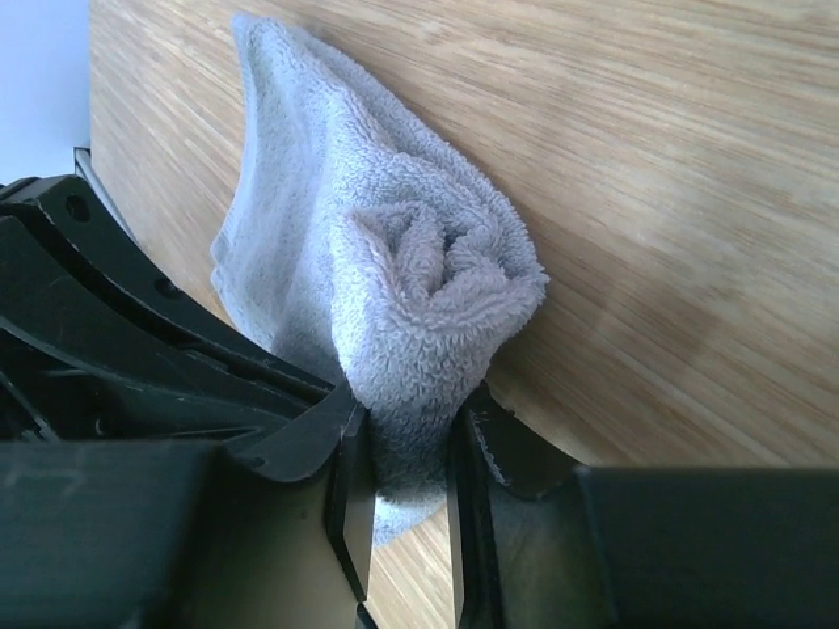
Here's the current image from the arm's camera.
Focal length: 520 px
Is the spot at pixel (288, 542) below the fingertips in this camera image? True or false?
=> true
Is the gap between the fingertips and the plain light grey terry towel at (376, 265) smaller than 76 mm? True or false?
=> true
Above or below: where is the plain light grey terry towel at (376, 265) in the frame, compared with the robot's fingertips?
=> above
